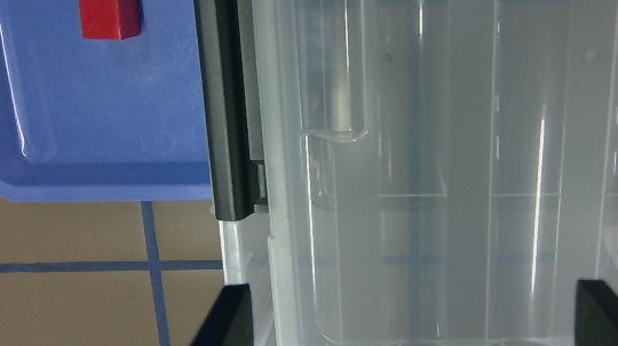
Distance from the fingertips to the red block at (108,5): 0.339 metres.
